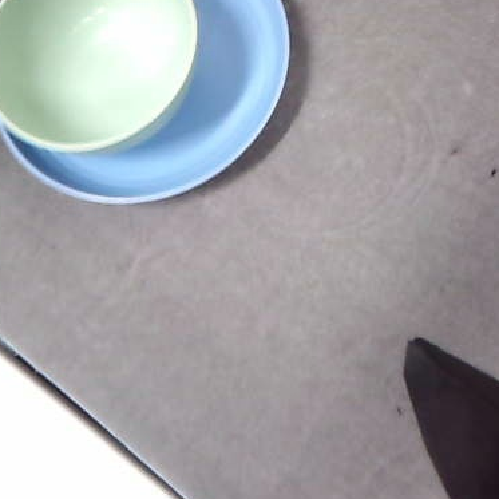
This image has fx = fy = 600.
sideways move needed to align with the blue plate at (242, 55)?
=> right by 3.9 cm
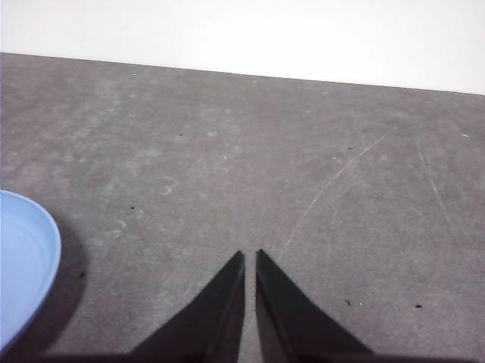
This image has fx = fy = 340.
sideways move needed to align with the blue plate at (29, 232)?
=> left by 17.2 cm
